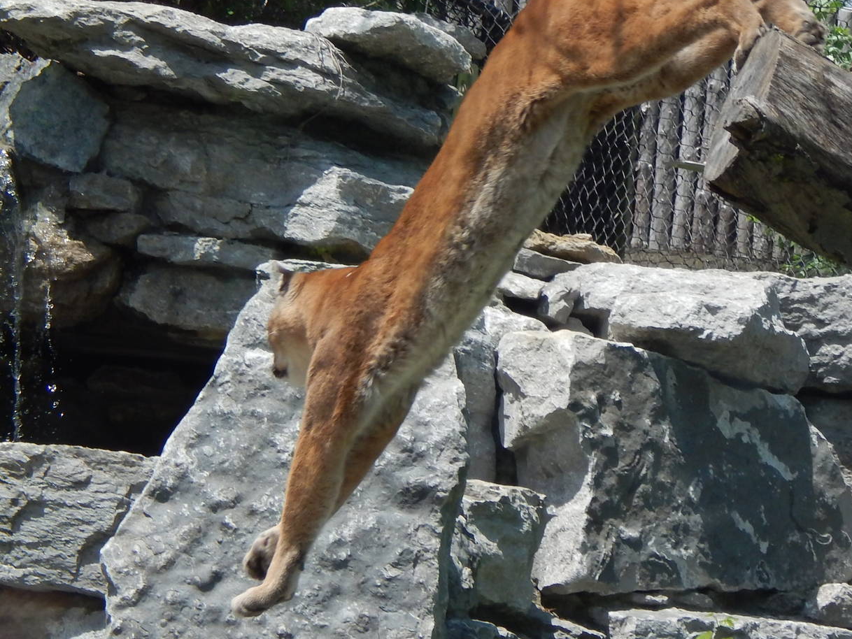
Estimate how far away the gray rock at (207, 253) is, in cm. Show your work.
Edges: (136, 243), (275, 258)
Physical size ≈ 35.4 cm
Size in pixels = √((275 − 136)² + (258 − 243)²) = 140 px
Focal length ≈ 3720 px
Depth = focal length × physical size ÷ size in pixels = 3720 × 35.4 ÷ 140 = 940.6 cm
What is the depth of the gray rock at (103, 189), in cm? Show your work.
Edges: (67, 190), (141, 193)
Physical size ≈ 18.7 cm
Size in pixels = √((141 − 67)² + (193 − 190)²) = 74 px
Depth = focal length × physical size ÷ size in pixels = 3720 × 18.7 ÷ 74 = 940.1 cm
